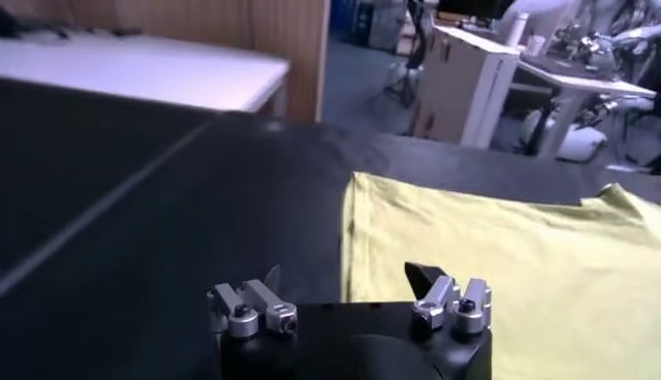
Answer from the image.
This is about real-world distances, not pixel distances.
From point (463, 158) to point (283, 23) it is 84.0 centimetres.
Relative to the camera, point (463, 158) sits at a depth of 58.3 centimetres.
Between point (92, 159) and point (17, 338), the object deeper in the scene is point (92, 159).
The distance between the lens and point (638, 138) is 326.1 centimetres.
